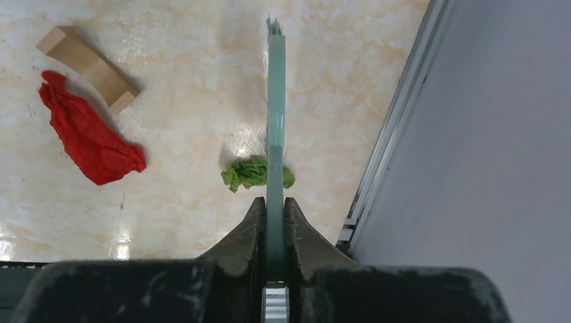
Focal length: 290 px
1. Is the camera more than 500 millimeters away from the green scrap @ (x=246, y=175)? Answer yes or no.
no
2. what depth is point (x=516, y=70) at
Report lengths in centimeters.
27.4 centimeters
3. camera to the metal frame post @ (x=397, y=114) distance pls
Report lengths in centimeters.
36.3 centimeters
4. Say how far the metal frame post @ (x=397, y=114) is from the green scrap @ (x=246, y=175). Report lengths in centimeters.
20.2 centimeters
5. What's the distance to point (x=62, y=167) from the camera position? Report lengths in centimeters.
29.5 centimeters
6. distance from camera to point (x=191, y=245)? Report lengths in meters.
0.371 meters
